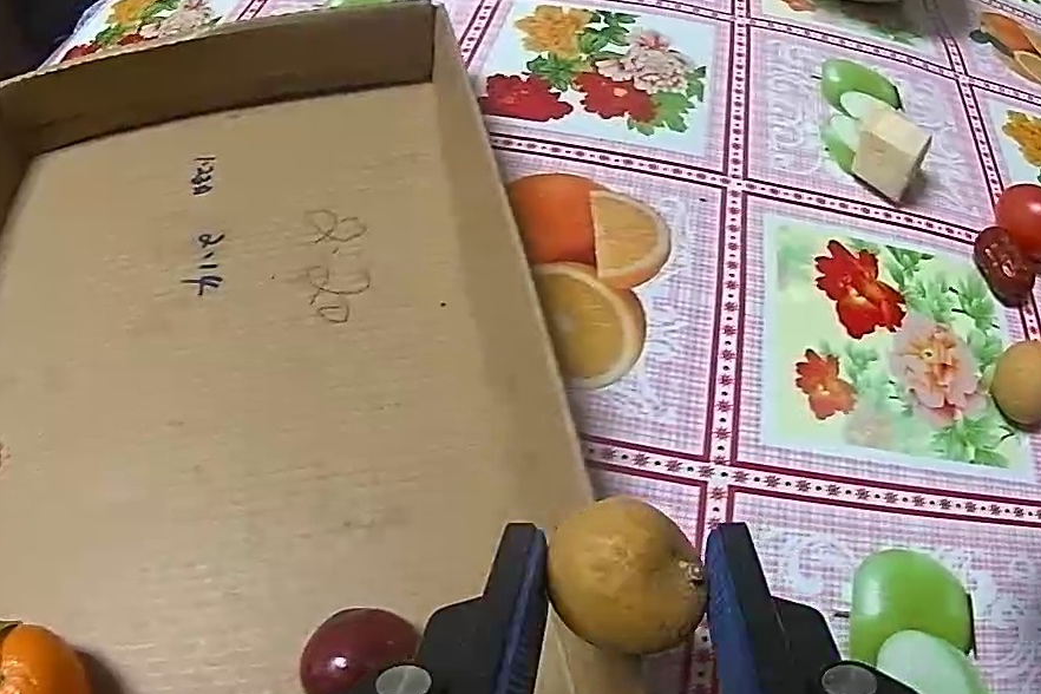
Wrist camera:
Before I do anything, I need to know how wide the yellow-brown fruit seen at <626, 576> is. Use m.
0.024
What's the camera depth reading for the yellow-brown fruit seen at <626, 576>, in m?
0.107
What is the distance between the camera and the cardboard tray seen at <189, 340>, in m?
0.197
